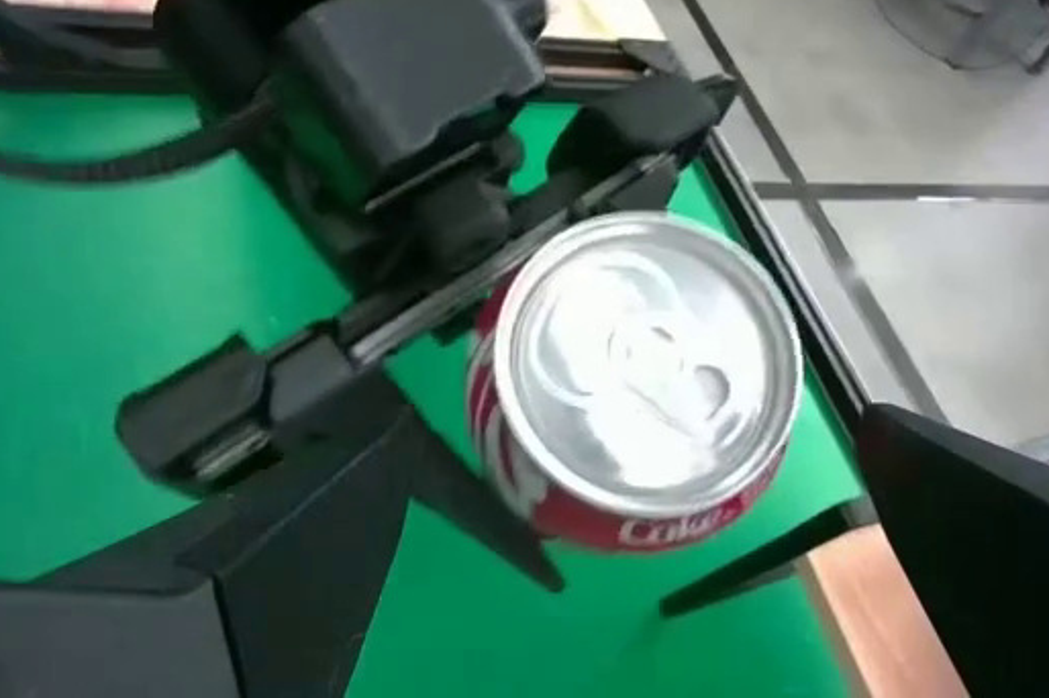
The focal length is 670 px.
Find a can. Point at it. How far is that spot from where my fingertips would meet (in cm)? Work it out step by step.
Where the fingertips would meet: at (655, 439), depth ≈ 10.9 cm
Can: at (637, 364), depth ≈ 11.7 cm
Forward = object depth − fingertip depth = 11.7 − 10.9 = 0.8 cm
Right of the fingertips ≈ -0.2 cm
Down from the fingertips ≈ -1.2 cm
Straight-line distance = √(forward² + right² + down²) = √(0.8² + (-0.2)² + (-1.2)²) = 1.5 cm
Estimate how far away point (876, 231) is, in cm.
211.3
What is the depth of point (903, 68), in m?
2.793
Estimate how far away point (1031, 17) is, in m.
2.967
